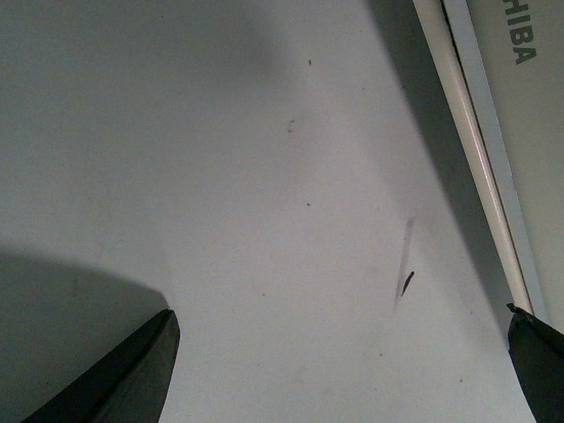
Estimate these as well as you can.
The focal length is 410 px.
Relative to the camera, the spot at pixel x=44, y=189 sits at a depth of 8.1 centimeters.
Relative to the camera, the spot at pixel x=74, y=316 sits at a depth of 8.6 centimeters.
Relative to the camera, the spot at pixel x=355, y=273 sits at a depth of 15.2 centimeters.
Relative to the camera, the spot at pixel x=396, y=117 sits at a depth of 16.7 centimeters.
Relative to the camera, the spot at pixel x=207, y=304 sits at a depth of 10.7 centimeters.
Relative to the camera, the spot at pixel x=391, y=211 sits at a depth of 16.7 centimeters.
